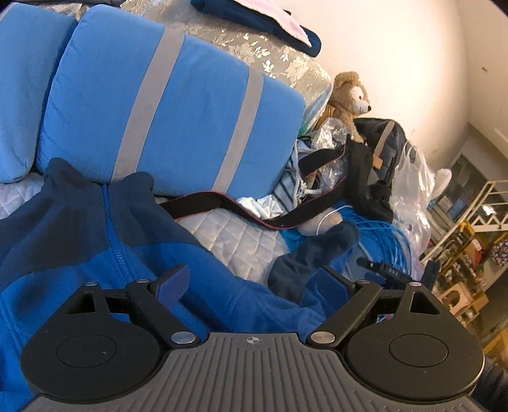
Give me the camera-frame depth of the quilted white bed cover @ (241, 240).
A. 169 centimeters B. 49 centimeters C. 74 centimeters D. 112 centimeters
B. 49 centimeters
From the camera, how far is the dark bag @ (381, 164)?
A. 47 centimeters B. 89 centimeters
B. 89 centimeters
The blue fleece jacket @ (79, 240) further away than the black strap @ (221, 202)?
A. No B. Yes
A. No
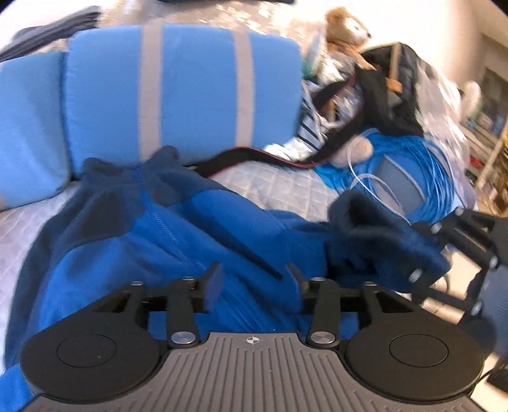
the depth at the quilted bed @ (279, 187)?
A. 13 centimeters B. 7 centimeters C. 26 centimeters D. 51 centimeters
D. 51 centimeters
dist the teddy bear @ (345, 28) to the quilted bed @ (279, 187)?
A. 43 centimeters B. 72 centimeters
B. 72 centimeters
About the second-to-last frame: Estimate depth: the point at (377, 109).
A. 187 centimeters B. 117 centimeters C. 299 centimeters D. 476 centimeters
B. 117 centimeters
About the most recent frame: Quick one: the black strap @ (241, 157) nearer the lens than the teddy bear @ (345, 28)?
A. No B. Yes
B. Yes
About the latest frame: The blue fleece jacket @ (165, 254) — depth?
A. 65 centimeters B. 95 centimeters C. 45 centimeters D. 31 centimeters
D. 31 centimeters
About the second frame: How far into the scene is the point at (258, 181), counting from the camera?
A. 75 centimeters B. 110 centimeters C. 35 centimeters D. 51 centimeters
D. 51 centimeters
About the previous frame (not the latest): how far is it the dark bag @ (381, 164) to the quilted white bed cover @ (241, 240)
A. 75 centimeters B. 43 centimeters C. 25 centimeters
A. 75 centimeters
